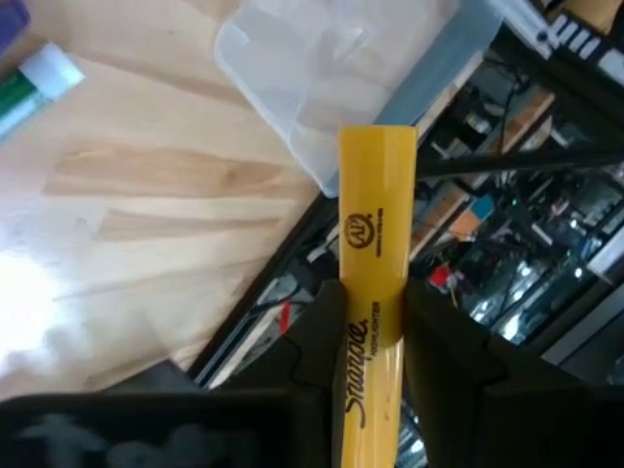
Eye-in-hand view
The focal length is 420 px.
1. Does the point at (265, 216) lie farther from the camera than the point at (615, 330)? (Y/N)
N
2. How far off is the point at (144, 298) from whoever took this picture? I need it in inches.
Roughly 16.3 in.
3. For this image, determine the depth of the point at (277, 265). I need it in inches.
Somewhere near 22.5 in.
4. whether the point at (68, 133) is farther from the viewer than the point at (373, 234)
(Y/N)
Y
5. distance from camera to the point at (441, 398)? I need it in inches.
The point at (441, 398) sits about 2.9 in away.
